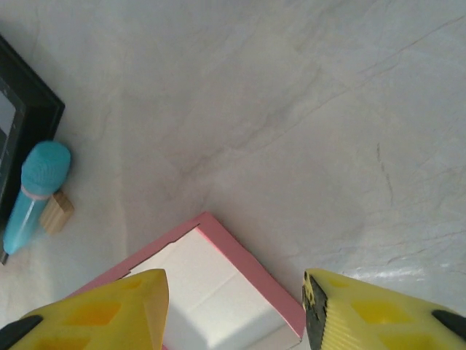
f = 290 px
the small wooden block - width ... 3 cm
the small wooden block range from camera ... 36 cm
